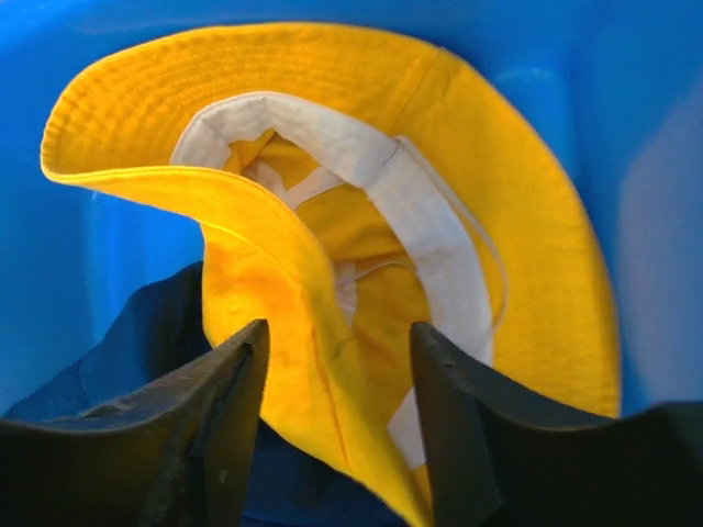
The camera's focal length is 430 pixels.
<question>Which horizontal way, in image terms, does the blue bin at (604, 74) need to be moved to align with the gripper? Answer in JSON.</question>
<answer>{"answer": "left"}</answer>
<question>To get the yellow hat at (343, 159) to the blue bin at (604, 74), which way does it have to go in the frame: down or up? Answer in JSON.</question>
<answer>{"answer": "up"}</answer>
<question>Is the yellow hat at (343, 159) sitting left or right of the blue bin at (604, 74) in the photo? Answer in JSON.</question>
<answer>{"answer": "left"}</answer>
